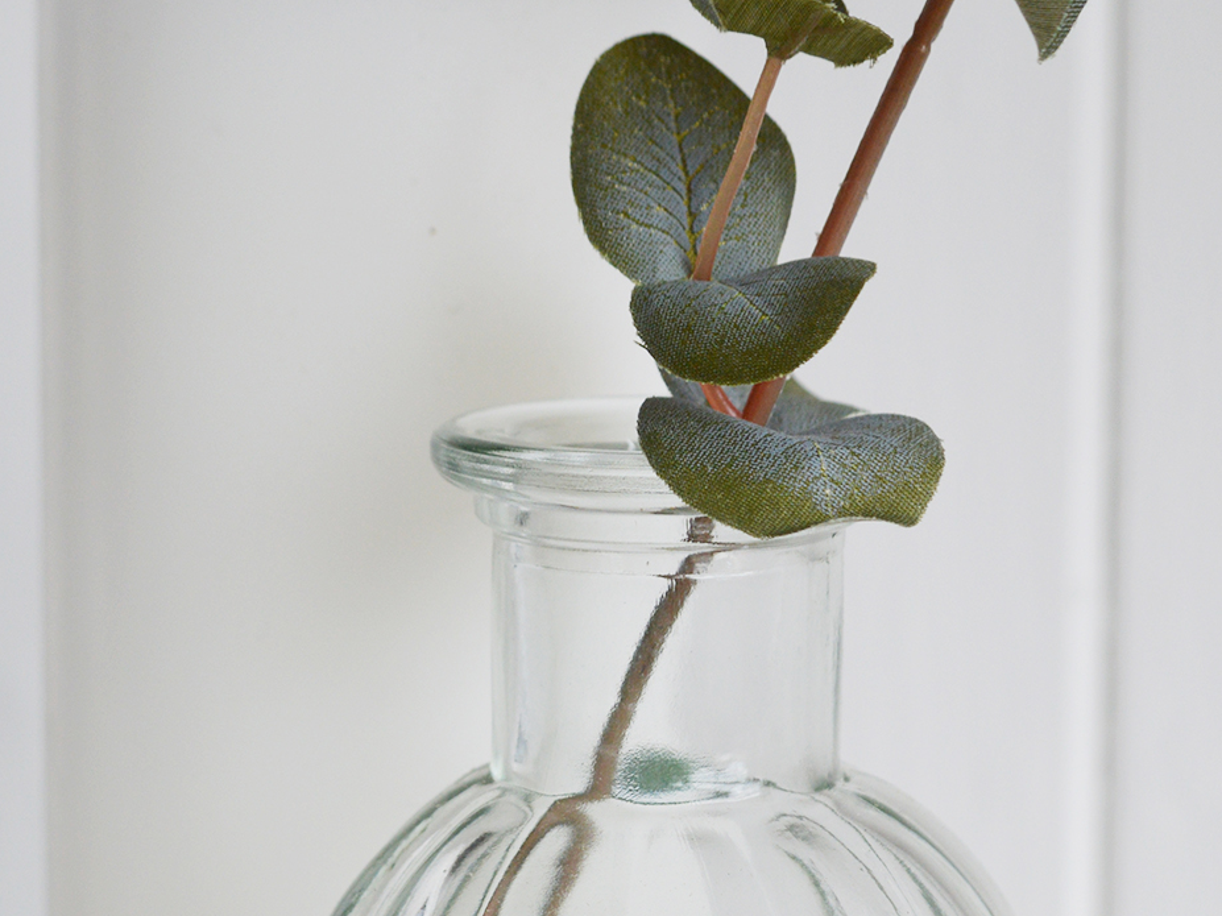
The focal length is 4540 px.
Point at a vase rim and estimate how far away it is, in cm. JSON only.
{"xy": [555, 455], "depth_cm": 42.5}
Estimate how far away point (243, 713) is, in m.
0.466
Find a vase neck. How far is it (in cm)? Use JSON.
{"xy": [699, 672], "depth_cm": 43.2}
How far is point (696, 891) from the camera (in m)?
0.428
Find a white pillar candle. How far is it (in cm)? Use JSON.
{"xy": [277, 531], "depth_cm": 46.1}
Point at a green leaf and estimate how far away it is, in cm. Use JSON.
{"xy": [792, 465], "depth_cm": 40.1}
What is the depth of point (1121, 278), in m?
0.581
